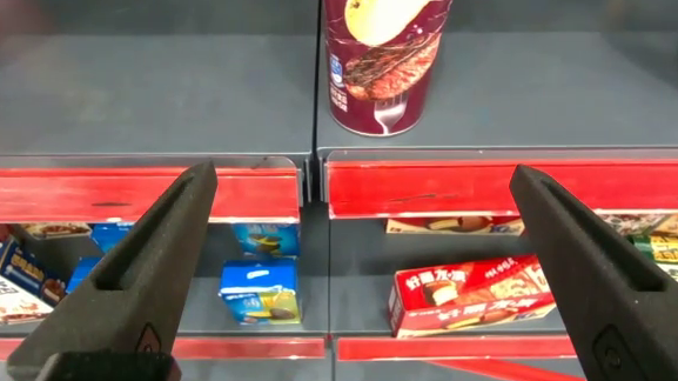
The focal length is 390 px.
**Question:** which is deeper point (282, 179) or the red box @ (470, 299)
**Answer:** I think the red box @ (470, 299).

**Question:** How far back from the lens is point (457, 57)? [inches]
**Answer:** Point (457, 57) sits about 11.9 in away.

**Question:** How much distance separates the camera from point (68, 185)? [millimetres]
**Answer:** About 254 mm from the camera.

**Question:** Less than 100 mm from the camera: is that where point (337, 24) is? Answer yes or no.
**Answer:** no

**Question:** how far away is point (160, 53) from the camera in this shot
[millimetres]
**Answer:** It's roughly 320 mm from the lens.

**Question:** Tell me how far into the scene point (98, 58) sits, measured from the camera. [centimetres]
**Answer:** I'd say 31.7 cm.

